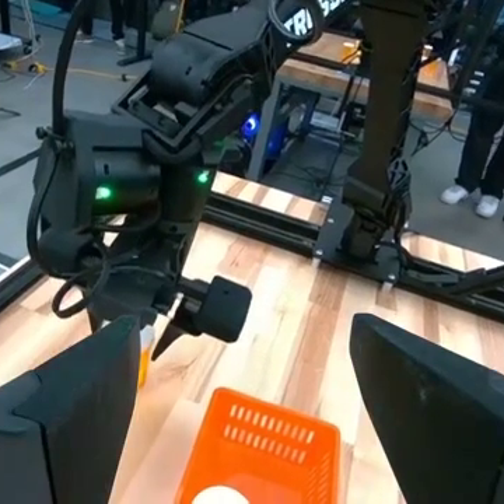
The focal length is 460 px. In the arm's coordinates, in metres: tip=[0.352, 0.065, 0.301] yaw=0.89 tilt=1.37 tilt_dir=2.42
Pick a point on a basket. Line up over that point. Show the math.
Basket: at (266, 448)
Spot straight below the gripper: below the picture
Gap right in the picture: about 0.090 m
Gap up in the picture: about 0.175 m
Picture right, in the arm's axes = (cos(yaw), sin(yaw)) = (cos(0.89), sin(0.89)) = (0.629, 0.777)
Picture up, in the arm's axes = (-sin(yaw), cos(yaw)) = (-0.777, 0.629)
Move = gap right * picture right + gap up * picture up = 0.090 * (0.629, 0.777) + 0.175 * (-0.777, 0.629) = (-0.079, 0.180) m
New position = tip + move = (0.352, 0.065) + (-0.079, 0.180) = (0.273, 0.245) m
Distance to move = sqrt((-0.079)^2 + 0.180^2) = 0.197 m
Already lined up (within 0.02 m)? 0.197 >= 0.02, so no
